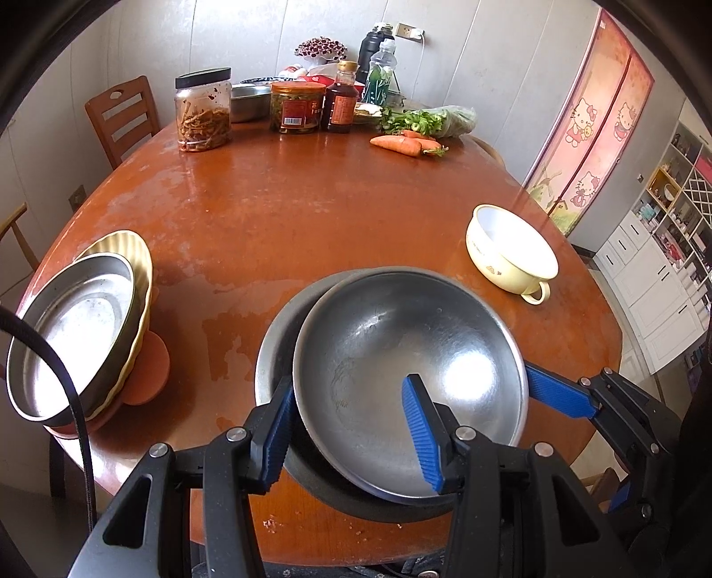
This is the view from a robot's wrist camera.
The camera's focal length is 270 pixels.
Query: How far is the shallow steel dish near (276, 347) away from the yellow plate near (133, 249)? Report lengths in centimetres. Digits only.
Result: 13.5
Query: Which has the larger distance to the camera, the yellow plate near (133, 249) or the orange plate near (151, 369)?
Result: yellow plate
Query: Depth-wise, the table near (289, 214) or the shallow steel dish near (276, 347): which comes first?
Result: shallow steel dish
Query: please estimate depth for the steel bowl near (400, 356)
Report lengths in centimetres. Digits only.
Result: 15.0
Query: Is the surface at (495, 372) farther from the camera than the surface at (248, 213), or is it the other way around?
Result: surface at (248, 213)
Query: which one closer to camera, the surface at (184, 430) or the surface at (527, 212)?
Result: surface at (184, 430)
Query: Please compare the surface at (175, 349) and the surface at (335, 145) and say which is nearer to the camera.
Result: surface at (175, 349)
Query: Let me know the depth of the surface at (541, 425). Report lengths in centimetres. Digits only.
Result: 17.7
